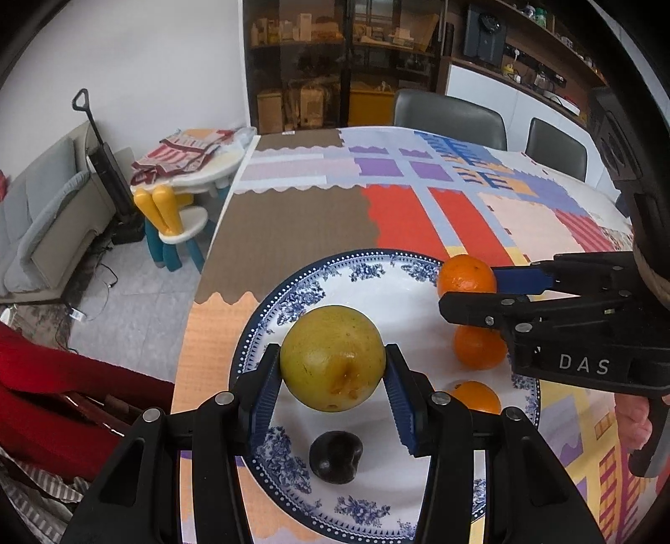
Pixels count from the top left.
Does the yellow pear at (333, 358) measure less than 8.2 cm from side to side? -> yep
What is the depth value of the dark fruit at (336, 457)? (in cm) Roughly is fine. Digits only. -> 10
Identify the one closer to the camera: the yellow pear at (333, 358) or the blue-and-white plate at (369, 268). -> yellow pear
